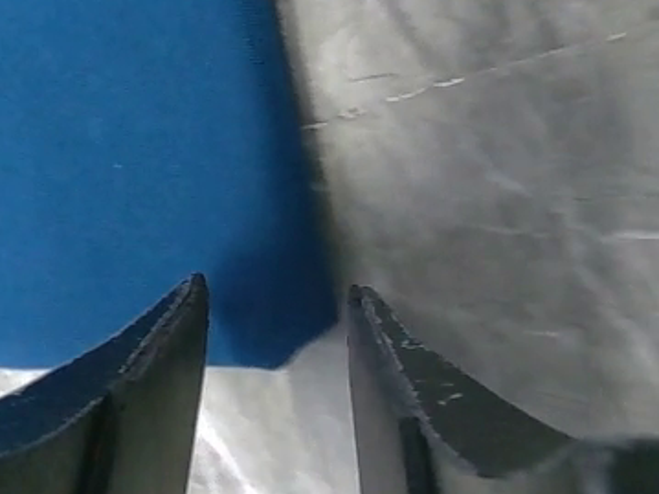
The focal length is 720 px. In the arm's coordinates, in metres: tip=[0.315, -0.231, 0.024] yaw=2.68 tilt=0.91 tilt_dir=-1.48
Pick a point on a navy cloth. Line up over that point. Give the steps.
Navy cloth: at (0, 32)
Spot straight below the gripper: (299, 293)
Offset right in the image ≈ -0.084 m
Offset up in the image ≈ 0.059 m
Image right, in the arm's axes = (cos(yaw), sin(yaw)) = (cos(2.68), sin(2.68)) = (-0.895, 0.445)
Image up, in the arm's axes = (-sin(yaw), cos(yaw)) = (-0.445, -0.895)
Move = offset right × image right + offset up × image up = -0.084 × (-0.895, 0.445) + 0.059 × (-0.445, -0.895) = (0.049, -0.090) m
Target = tip + move = (0.315, -0.231) + (0.049, -0.090) = (0.364, -0.321) m
Distance to move = √(0.049² + (-0.090)²) = 0.102 m
Lined up already (within 0.02 m)? 0.102 ≥ 0.02, so no
